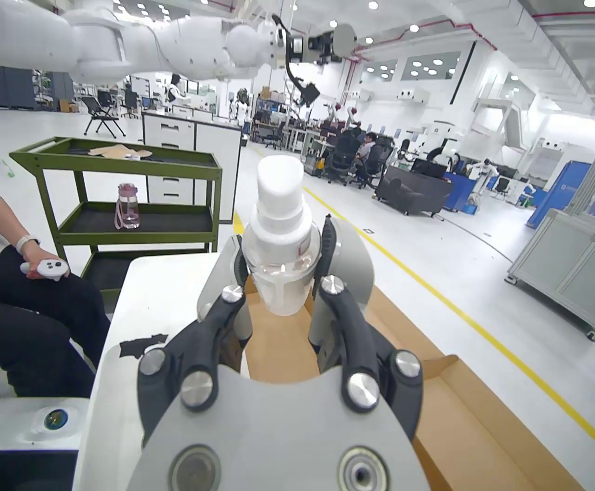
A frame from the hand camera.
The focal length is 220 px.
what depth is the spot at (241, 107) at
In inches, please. Roughly 201.4 in.
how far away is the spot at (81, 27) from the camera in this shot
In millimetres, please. 342 mm or so.
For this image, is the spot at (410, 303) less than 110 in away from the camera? Yep.
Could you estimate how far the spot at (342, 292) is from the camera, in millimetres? 86 mm from the camera.
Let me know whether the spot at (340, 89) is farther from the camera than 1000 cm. Nope.
